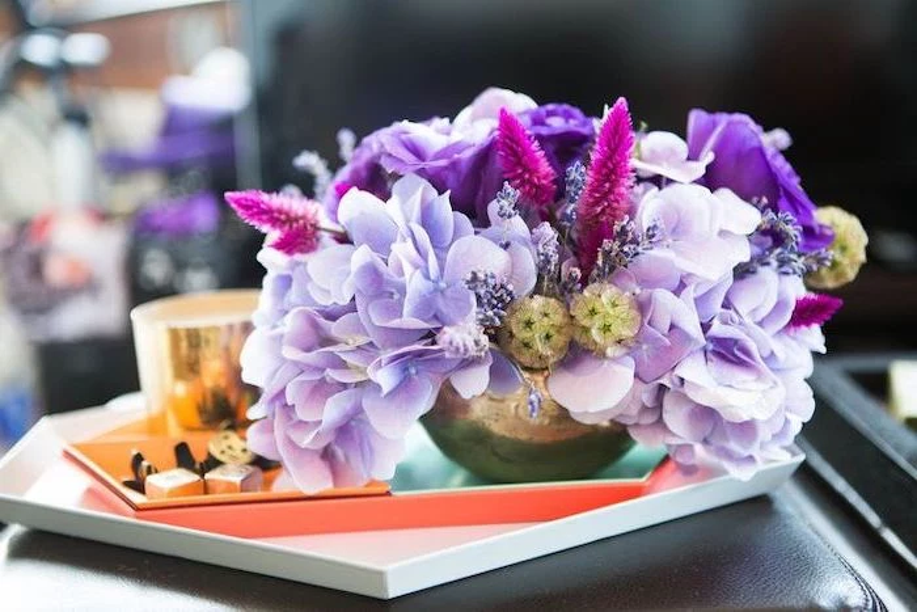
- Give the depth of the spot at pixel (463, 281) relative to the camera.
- 67.5 cm
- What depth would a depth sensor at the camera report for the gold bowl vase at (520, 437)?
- 73.6 cm
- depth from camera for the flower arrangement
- 69.5 cm
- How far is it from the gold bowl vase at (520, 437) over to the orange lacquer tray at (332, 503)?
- 9.6 cm
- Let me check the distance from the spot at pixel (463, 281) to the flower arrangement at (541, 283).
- 4.1 cm
